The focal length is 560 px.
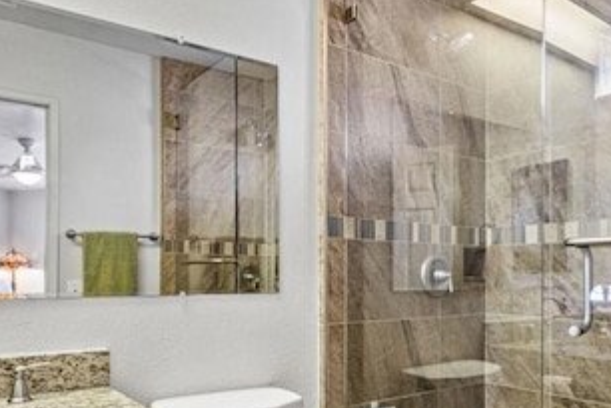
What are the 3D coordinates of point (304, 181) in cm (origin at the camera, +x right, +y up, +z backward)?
(-1, 7, -198)

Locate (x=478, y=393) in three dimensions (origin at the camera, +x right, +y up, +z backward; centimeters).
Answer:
(69, -77, -224)

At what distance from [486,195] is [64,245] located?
162cm

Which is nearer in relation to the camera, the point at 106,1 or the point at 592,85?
the point at 106,1

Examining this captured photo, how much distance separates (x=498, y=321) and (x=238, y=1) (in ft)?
5.03

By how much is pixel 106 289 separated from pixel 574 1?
1935 mm

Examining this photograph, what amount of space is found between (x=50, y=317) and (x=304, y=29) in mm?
1285

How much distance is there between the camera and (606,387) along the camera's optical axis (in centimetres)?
201

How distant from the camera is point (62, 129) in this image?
1.52m

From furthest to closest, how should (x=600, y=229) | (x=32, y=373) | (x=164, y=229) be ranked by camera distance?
(x=600, y=229) > (x=164, y=229) > (x=32, y=373)

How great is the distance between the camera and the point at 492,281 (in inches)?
90.8

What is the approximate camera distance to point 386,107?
2165 mm

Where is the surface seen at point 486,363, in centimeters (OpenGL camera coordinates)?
(73, -65, -227)

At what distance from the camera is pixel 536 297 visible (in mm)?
2212

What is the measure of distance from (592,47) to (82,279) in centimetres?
193

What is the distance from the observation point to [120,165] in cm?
159

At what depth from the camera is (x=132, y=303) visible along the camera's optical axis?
1.56 metres

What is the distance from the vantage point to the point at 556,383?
2119 mm

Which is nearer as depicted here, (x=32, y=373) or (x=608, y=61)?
(x=32, y=373)

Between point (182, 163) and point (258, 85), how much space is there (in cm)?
40

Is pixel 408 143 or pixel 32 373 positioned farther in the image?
pixel 408 143

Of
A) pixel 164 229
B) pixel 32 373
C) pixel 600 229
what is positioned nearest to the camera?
pixel 32 373

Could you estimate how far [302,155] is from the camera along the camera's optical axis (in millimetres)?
1998
